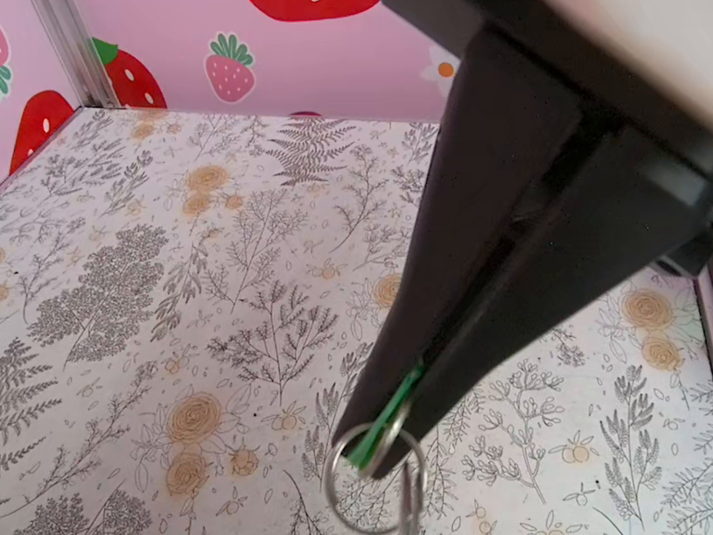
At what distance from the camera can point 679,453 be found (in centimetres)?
37.5

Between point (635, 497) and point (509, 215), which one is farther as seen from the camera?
point (635, 497)

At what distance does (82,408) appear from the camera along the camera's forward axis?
1.536ft

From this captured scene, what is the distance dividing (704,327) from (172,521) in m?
0.405

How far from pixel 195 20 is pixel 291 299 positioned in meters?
0.405

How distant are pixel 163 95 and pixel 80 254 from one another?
31.4 centimetres

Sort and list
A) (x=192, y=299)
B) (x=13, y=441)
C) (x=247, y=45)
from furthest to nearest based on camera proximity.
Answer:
(x=247, y=45) > (x=192, y=299) > (x=13, y=441)

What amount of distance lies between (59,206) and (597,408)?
56.2 centimetres

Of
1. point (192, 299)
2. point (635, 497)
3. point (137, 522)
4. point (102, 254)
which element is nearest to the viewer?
point (635, 497)

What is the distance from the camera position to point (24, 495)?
42.7 centimetres

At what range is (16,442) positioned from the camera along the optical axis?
0.456 metres

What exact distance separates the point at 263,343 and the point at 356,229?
139 millimetres

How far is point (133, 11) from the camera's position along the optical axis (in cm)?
75.1

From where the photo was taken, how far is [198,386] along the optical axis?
0.466m

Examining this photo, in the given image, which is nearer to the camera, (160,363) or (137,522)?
(137,522)

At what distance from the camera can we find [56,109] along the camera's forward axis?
794 mm

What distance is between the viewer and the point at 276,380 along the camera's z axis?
1.505 ft

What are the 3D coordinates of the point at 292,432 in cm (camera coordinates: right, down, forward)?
(-4.3, 10.9, 42.8)

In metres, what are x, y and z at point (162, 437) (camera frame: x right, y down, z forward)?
(-0.137, 0.113, 0.441)

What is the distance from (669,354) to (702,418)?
5.2cm

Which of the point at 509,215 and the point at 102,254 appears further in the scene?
the point at 102,254

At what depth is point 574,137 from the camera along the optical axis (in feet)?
0.324

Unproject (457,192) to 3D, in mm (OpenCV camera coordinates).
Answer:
(18, -12, 103)
